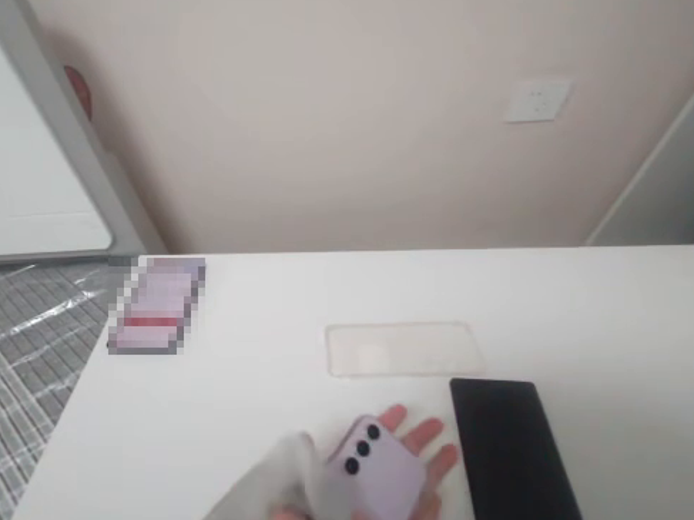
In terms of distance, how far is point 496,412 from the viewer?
421mm

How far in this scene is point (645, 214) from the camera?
0.979 m

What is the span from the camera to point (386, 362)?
466mm

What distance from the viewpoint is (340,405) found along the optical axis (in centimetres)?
42.8

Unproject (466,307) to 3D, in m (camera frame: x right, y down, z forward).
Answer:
(0.123, 0.065, 0.518)

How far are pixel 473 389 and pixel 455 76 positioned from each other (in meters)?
0.652

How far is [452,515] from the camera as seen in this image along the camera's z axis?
14.58 inches

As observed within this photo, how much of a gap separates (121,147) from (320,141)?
34.4cm

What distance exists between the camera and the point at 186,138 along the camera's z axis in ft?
2.358

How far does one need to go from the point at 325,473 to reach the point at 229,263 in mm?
359

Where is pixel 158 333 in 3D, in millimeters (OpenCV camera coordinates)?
(-208, 107, 478)

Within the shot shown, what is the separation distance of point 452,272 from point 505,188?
1.449 ft

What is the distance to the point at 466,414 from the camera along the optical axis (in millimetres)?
419

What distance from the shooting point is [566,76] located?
0.802 metres

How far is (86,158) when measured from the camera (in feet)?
2.056

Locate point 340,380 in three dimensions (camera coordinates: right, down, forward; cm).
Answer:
(-1.0, 15.2, 45.0)
